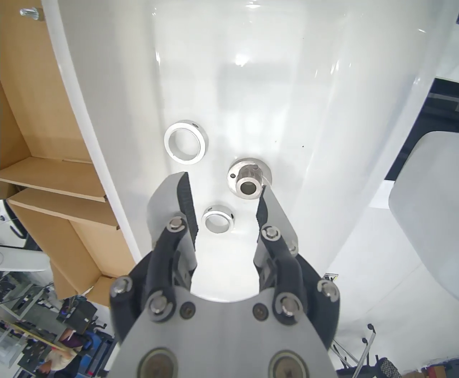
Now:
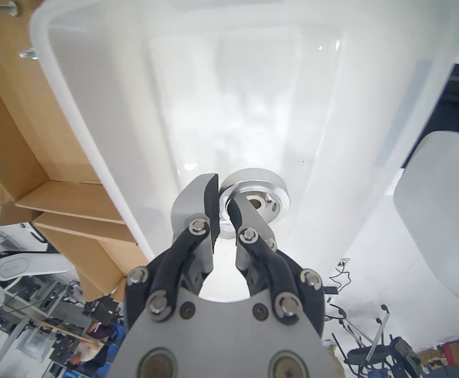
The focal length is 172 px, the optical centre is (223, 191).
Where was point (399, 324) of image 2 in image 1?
[384, 345]
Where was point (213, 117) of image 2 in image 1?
[212, 91]
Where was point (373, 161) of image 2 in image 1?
[373, 150]
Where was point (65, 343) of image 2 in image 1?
[36, 349]
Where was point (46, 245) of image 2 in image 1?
[24, 240]
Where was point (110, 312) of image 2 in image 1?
[86, 320]
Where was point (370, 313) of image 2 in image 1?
[356, 333]
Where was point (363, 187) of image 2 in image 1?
[362, 179]
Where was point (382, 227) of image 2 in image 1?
[371, 243]
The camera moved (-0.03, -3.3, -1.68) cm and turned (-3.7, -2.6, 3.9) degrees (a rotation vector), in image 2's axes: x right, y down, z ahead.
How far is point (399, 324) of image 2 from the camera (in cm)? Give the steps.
Match in image 1: (384, 345)
Lens distortion: too large to triangulate
Depth by eye ≈ 219.4 cm
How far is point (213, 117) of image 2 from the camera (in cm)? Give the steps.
Match in image 1: (212, 91)
Lens distortion: small
Corrected for the turn = (212, 91) rotated by (3.7, 2.6, -3.9) degrees = (212, 77)
Shift in y = 77 − 117 = -40 px
Pixels from centre = 77 − 191 = -114 px
Depth = (focal length × move down − pixels from centre × move ahead) ÷ shift = (172 × (-3.3) − (-114) × (-1.68)) ÷ (-40) = (-567.6 − 191.52) ÷ (-40) = -759.12 ÷ (-40) = 19.0 cm
